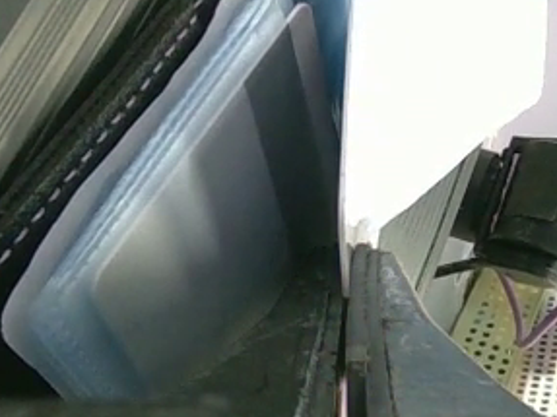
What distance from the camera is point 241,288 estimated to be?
12.1 cm

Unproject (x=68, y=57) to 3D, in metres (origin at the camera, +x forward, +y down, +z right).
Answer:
(0.098, -0.017, -0.024)

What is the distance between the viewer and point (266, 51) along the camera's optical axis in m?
0.110

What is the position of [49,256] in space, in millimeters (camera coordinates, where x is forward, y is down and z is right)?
(91, 5, -24)

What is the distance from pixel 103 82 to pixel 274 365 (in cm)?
4.0

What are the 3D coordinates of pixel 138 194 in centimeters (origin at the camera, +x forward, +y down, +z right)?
(9.6, -0.2, -1.5)

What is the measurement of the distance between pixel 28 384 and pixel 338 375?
1.36 inches

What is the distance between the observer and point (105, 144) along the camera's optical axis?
9.7 cm

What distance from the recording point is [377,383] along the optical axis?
3.32 inches

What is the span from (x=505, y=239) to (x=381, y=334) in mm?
420

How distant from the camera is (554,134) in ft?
2.775

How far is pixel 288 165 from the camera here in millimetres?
123

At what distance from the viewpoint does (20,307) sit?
90mm

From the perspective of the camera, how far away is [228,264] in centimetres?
11.6

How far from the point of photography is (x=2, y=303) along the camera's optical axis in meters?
0.091
